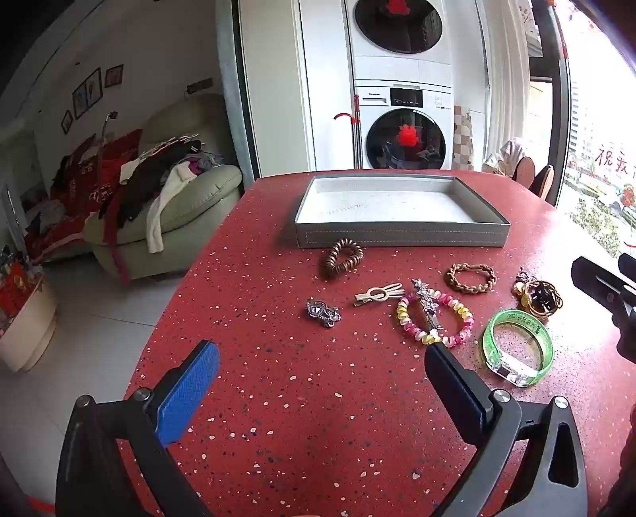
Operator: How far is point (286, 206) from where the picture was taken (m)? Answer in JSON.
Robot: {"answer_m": 0.434}
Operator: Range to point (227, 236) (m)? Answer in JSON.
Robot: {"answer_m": 0.368}
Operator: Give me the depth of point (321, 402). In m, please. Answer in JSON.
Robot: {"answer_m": 0.153}
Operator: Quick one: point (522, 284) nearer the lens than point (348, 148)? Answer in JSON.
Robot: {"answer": true}
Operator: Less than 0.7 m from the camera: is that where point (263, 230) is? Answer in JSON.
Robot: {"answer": true}
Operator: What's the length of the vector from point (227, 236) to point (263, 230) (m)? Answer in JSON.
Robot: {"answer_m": 0.061}
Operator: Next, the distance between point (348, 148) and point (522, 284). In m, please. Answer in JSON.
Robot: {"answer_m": 1.361}
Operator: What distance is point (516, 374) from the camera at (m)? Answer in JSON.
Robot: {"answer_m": 0.132}
